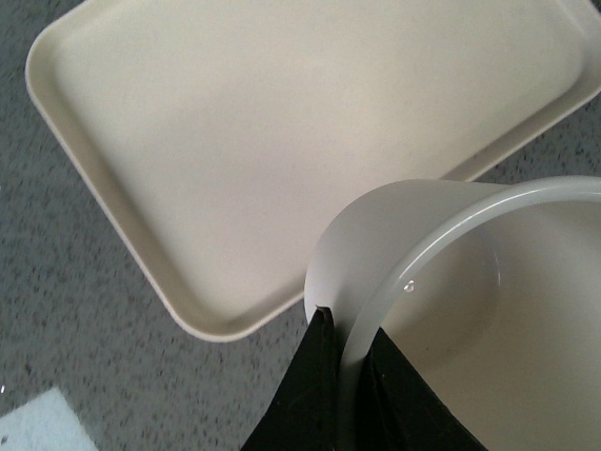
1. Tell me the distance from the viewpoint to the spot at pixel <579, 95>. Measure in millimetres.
247 mm
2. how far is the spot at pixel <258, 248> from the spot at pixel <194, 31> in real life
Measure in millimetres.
142 mm
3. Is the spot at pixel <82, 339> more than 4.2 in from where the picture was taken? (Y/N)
Y
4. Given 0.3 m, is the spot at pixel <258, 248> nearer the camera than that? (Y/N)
Y
